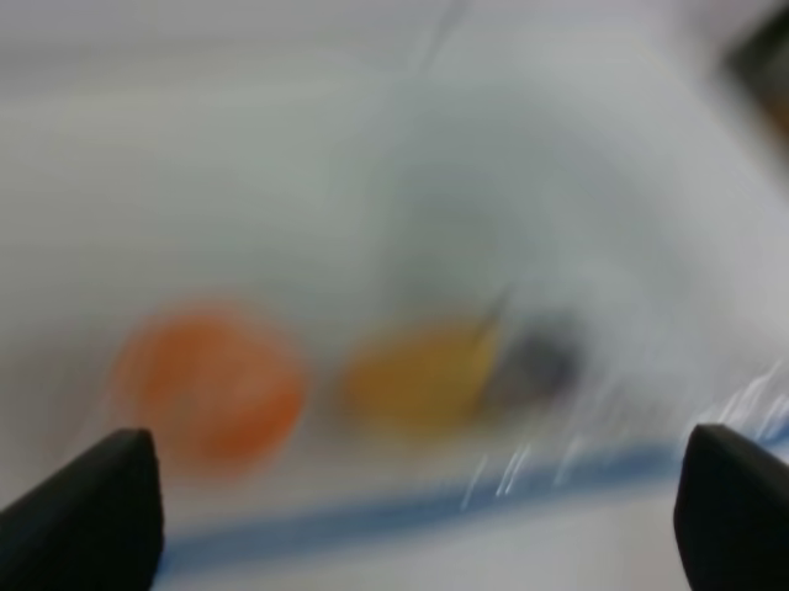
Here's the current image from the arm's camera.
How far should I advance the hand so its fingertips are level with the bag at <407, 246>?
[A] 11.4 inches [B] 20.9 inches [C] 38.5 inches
A
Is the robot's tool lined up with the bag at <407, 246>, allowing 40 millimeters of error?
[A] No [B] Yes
A
